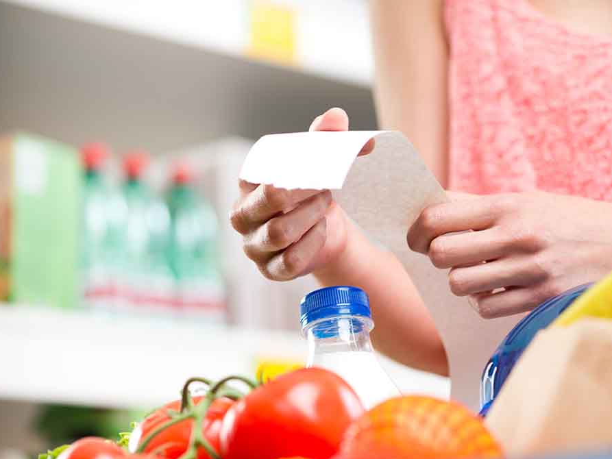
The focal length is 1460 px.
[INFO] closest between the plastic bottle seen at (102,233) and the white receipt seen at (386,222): The white receipt.
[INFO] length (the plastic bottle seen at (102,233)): 31.1 cm.
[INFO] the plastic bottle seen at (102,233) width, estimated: 7.9 cm.
